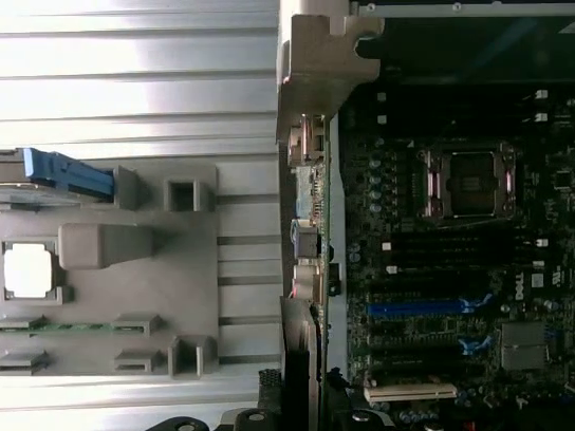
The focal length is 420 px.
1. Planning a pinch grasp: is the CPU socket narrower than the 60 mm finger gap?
no
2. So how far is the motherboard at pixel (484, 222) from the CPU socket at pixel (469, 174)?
about 47 mm
